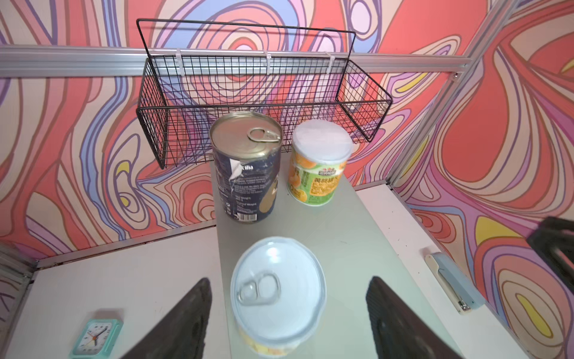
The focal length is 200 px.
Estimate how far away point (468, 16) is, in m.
0.50
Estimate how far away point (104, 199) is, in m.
0.49
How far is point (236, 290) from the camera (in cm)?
15.6
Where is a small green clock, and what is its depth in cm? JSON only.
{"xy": [96, 340], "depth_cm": 41.2}
